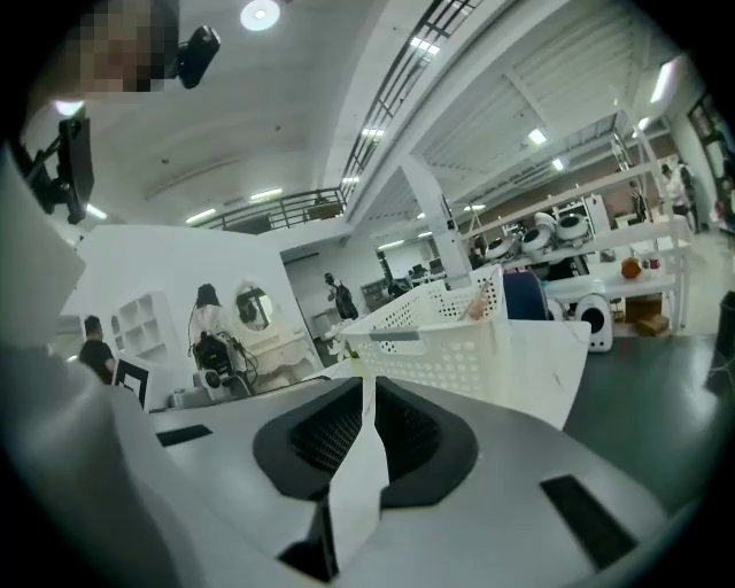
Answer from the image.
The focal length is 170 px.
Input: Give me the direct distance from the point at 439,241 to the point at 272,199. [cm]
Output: About 396 centimetres apart.
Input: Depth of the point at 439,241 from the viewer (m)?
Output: 1.95 metres or so.
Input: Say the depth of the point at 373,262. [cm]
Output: The depth is 517 centimetres.
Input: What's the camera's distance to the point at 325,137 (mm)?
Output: Close to 3347 millimetres.
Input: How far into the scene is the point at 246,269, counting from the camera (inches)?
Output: 75 inches.
